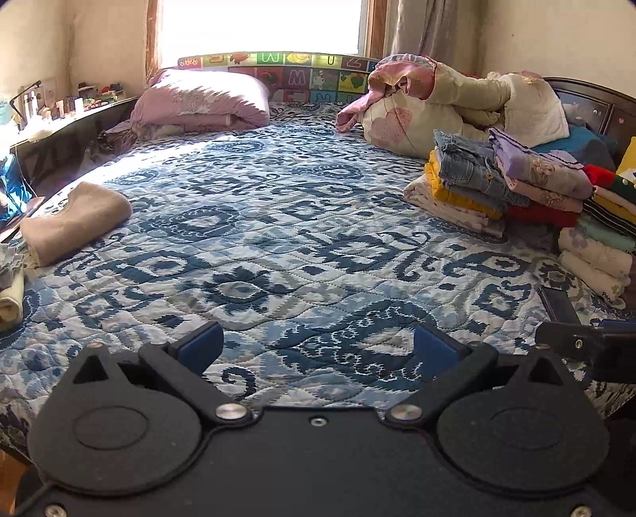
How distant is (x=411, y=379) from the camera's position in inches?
11.78

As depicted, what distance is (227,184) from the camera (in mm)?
698

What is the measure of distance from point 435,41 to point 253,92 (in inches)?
47.08

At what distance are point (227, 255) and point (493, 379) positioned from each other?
43.2cm

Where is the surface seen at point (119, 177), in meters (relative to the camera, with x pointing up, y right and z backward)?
(0.242, -0.620, -0.742)

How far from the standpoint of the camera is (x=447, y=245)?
0.530m

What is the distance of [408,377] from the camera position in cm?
30.3

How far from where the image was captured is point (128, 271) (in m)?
0.401

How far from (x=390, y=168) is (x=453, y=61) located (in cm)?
141.5

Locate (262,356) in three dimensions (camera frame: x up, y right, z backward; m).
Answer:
(-0.112, -0.063, -0.314)

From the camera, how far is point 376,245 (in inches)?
20.27

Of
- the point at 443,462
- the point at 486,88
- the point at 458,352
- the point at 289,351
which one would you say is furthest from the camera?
the point at 486,88

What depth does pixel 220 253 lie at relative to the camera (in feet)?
1.492

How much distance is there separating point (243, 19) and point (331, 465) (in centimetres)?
206.5

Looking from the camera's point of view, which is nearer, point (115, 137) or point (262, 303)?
point (262, 303)

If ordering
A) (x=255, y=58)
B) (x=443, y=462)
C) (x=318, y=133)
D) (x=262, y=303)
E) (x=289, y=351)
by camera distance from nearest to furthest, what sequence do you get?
(x=443, y=462)
(x=289, y=351)
(x=262, y=303)
(x=318, y=133)
(x=255, y=58)

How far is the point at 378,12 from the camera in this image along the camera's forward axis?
1.361 meters

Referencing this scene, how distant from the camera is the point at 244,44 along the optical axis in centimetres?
146.5

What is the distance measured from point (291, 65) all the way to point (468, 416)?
74.62 inches

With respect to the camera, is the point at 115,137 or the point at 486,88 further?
the point at 115,137

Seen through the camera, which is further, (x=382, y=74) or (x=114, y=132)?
(x=114, y=132)

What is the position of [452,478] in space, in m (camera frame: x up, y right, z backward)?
(-0.039, 0.024, -0.037)

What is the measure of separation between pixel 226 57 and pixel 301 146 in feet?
3.375
